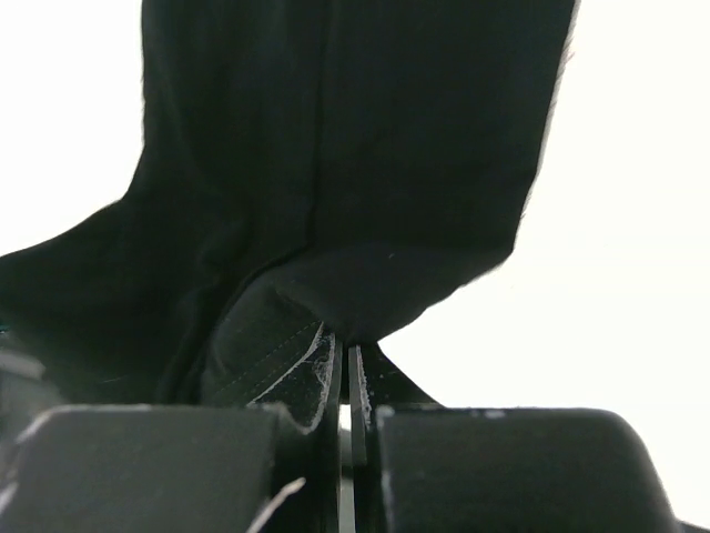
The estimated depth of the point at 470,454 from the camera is 0.032 meters.
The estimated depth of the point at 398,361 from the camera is 0.257 meters.
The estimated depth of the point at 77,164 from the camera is 0.296 meters.
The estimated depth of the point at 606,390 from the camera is 0.227 meters.
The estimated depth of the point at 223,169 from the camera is 0.252 meters.
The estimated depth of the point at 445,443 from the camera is 0.032 meters.
